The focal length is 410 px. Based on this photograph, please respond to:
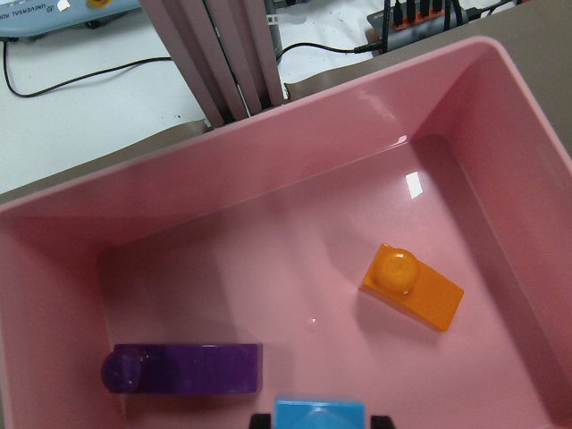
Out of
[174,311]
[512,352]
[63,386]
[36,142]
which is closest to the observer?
[63,386]

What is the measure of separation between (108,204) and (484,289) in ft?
0.89

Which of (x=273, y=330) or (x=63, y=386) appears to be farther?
(x=273, y=330)

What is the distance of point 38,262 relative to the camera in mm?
274

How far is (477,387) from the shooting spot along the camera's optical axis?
28.0 centimetres

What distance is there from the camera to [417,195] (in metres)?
0.32

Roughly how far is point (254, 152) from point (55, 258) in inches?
6.31

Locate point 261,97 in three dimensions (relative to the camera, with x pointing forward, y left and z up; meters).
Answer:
(0.319, 0.020, 0.089)

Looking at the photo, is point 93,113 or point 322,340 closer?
point 322,340

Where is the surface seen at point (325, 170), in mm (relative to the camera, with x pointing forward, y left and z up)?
(336, -31, 35)

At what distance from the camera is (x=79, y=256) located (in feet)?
1.05

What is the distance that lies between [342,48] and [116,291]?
370 mm

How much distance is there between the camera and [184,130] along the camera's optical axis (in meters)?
0.36

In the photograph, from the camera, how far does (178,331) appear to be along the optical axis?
0.31 m

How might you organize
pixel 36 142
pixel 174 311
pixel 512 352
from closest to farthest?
1. pixel 512 352
2. pixel 174 311
3. pixel 36 142

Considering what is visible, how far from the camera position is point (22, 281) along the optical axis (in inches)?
10.00

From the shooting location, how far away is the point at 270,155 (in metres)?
0.28

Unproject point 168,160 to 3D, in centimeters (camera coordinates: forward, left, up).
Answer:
(25.2, 7.2, 3.2)

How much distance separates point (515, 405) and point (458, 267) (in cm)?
9.7

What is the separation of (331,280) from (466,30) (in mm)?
250

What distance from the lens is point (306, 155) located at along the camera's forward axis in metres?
0.30

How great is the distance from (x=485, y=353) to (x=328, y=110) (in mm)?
198

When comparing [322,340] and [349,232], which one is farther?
[349,232]
